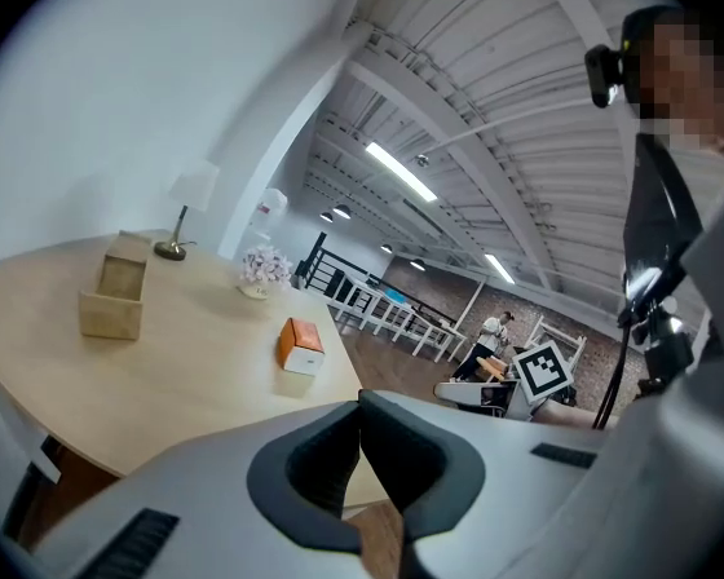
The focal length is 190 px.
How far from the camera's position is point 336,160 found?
13.795 feet

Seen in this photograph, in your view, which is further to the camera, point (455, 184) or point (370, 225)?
point (370, 225)

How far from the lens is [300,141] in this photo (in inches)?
105.74

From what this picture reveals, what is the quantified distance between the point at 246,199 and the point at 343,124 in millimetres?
2631

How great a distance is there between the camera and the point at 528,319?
3690 mm

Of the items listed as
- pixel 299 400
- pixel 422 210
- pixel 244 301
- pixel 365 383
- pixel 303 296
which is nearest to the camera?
pixel 299 400

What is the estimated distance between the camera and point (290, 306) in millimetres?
802

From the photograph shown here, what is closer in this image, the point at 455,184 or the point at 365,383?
the point at 365,383

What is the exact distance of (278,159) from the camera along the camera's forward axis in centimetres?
143.1

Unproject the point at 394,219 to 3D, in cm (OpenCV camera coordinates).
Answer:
(83.2, -178.6, 476.4)

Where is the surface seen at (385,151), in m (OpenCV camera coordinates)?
(0.286, -1.639, 2.054)

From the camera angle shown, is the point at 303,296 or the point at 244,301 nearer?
the point at 244,301

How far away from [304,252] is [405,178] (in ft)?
11.345

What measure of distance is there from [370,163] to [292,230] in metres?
2.709

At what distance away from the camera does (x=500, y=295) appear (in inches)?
170.10

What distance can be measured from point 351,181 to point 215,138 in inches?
173.46

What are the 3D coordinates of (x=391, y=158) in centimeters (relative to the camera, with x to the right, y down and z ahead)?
(35.4, -159.3, 211.7)

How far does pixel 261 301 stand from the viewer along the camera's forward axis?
2.292 ft

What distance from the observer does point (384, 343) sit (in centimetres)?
353.3

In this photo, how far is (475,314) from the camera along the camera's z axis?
4581 millimetres

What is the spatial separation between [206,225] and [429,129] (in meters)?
2.162

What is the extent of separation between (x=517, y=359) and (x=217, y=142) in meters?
1.536

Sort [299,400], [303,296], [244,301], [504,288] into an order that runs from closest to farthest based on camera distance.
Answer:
1. [299,400]
2. [244,301]
3. [303,296]
4. [504,288]
